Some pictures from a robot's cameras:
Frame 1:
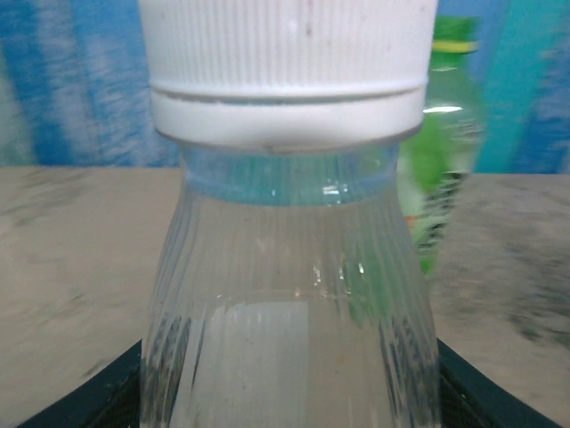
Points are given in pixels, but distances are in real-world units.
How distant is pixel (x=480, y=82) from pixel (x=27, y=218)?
roughly 62.7 cm
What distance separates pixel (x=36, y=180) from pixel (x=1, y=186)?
The distance is about 3.8 cm.
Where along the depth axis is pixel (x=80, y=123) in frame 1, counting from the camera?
Maybe 49.8 cm.
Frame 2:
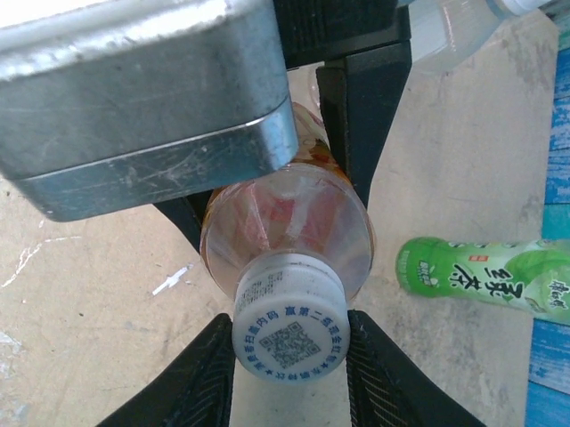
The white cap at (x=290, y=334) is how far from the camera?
Somewhere near 8.4 cm.
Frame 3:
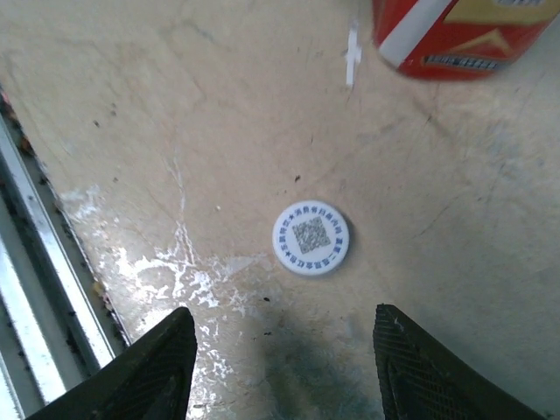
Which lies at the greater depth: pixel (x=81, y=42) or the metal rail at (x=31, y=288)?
The more distant is pixel (x=81, y=42).
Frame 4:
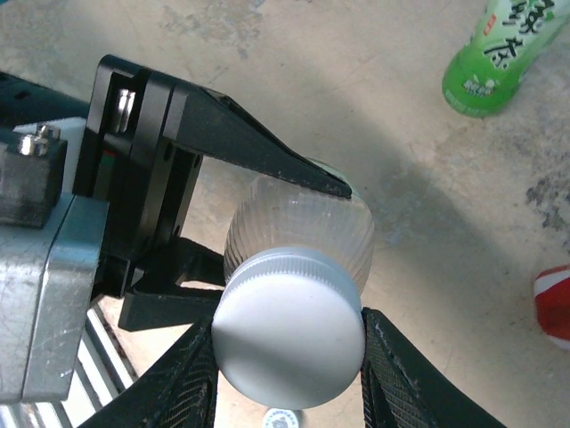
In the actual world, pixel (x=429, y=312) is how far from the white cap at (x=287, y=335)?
Somewhere around 25.6 cm.
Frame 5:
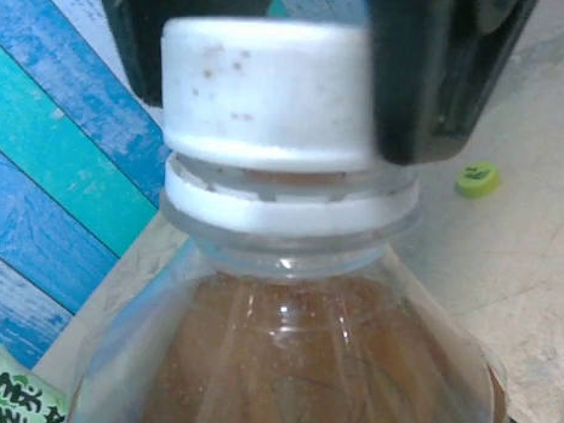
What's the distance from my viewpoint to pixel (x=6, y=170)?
It's roughly 57.4 cm from the lens.
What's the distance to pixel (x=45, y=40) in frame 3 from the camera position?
Roughly 17.4 cm from the viewpoint.
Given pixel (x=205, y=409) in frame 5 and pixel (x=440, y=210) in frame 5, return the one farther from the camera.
Pixel (x=440, y=210) in frame 5 is the farther one.
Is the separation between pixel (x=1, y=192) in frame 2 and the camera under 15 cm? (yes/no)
No
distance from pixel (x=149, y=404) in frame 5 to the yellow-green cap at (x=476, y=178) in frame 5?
Estimated: 33.8 cm.
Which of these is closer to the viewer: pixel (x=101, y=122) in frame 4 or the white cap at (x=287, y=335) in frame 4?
Going with the white cap at (x=287, y=335) in frame 4.
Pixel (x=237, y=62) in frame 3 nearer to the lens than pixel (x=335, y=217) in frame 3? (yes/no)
No
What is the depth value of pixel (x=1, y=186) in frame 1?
Pixel (x=1, y=186) in frame 1 sits about 44.3 cm away.
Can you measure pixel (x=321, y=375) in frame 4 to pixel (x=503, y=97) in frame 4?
Close to 33.3 cm.
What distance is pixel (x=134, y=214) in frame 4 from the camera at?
The camera is 13.0 cm from pixel (x=134, y=214) in frame 4.
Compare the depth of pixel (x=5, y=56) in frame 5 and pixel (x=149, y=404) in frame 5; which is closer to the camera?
Pixel (x=149, y=404) in frame 5 is in front.
